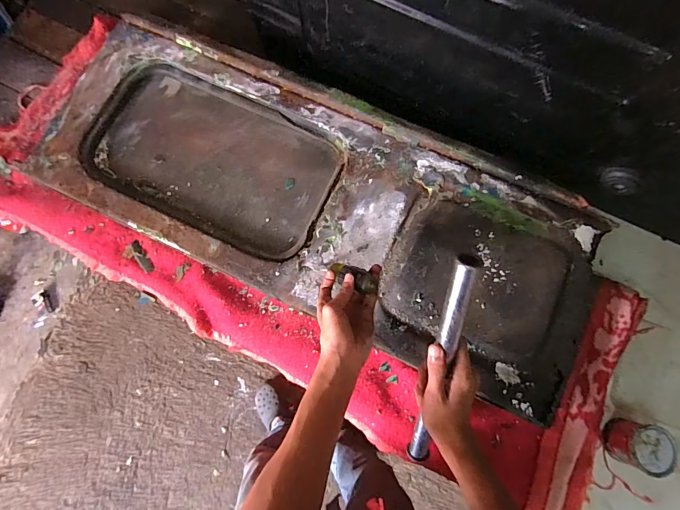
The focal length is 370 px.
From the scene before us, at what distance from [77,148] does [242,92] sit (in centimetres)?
31.5

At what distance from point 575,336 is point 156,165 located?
781mm

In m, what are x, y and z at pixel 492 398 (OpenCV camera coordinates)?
(0.234, 0.221, 0.567)

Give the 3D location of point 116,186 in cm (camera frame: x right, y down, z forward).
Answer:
(-39.7, -12.3, 65.4)

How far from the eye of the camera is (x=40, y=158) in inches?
25.97

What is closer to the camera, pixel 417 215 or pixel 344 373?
pixel 344 373

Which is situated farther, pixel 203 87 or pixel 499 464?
pixel 203 87

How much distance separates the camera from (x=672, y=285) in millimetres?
676

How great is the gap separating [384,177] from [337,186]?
8.5cm

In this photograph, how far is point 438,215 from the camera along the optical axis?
640 mm

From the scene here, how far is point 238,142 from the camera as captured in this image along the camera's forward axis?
2.253 feet

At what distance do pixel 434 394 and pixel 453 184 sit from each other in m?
0.37

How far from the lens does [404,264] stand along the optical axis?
0.63 meters

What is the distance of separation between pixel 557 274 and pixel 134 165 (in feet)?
2.52

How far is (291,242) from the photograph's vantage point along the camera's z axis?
646 millimetres

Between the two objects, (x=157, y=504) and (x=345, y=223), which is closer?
(x=345, y=223)

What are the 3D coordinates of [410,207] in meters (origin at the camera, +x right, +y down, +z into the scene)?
(0.123, -0.082, 0.644)

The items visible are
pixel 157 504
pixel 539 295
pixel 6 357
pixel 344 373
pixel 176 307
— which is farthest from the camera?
pixel 6 357

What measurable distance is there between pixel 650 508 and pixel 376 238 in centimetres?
63.0

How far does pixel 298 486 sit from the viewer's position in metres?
0.38

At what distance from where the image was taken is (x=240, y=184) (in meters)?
0.67

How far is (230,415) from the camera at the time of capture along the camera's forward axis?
1.25m

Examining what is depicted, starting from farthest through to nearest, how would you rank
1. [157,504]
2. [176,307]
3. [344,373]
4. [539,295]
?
[157,504], [176,307], [539,295], [344,373]
